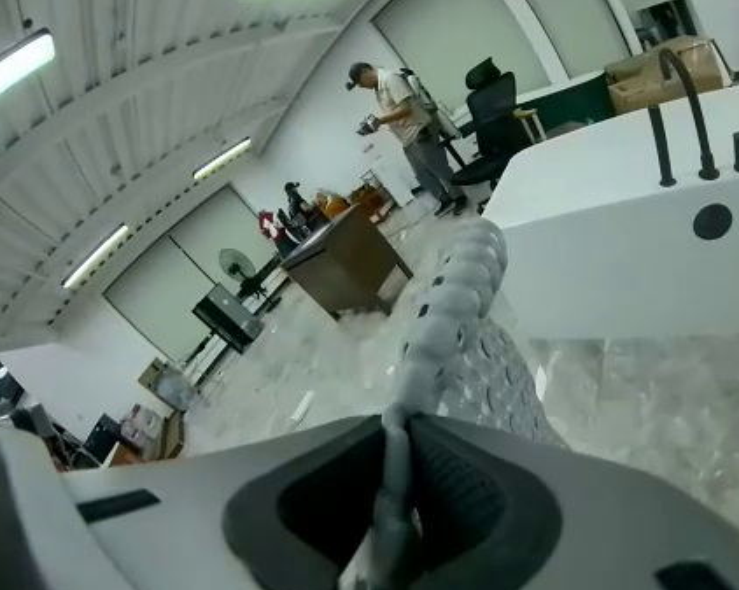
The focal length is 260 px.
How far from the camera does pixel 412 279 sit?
2.124 meters

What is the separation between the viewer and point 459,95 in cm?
279.3

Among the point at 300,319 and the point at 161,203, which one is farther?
the point at 161,203

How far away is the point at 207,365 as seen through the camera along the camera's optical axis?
15.508 ft

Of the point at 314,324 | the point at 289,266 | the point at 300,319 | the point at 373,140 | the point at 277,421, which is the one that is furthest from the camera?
the point at 373,140

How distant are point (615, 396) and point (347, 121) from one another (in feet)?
15.510

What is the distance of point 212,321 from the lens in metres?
3.808

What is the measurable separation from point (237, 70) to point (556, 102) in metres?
3.585

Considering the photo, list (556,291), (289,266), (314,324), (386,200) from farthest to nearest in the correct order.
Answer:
(386,200)
(314,324)
(289,266)
(556,291)

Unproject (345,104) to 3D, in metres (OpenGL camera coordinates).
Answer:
(-0.432, 3.035, -3.671)

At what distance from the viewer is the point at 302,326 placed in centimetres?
307.9

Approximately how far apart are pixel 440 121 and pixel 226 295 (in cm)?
385.6

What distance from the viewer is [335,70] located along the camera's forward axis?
3319mm

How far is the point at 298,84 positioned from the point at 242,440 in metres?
4.929

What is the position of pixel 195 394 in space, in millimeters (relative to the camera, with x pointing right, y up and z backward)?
(-3180, -1808, -4275)

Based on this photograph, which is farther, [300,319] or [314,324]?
[300,319]

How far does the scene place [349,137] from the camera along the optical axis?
161.89 inches

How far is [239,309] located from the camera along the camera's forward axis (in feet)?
13.583

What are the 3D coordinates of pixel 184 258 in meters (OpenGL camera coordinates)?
(-3.746, 0.713, -4.826)

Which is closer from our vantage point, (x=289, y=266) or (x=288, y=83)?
(x=289, y=266)

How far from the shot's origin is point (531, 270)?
76.7 centimetres

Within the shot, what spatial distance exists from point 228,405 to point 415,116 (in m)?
3.596

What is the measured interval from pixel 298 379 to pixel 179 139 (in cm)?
350.0
